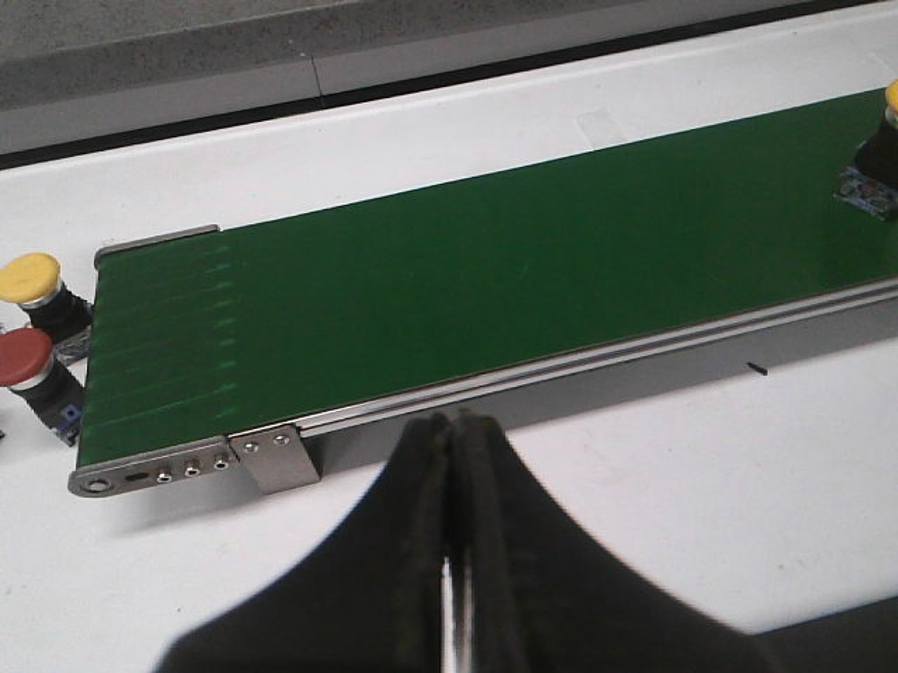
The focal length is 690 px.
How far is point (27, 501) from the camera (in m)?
0.41
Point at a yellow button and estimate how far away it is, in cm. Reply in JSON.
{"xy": [30, 276], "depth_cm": 42.1}
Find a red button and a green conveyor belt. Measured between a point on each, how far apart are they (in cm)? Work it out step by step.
Red button: pixel (25, 349), depth ≈ 38.7 cm
Green conveyor belt: pixel (254, 325), depth ≈ 39.3 cm
Offset in the image plane ≈ 12.6 cm
Depth offset = 39.3 − 38.7 = 0.6 cm
Total distance = √(offset in the image plane² + depth offset²) = √(12.6² + 0.6²) = 12.6 cm
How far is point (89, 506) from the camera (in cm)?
40.7
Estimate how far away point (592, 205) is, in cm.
43.2
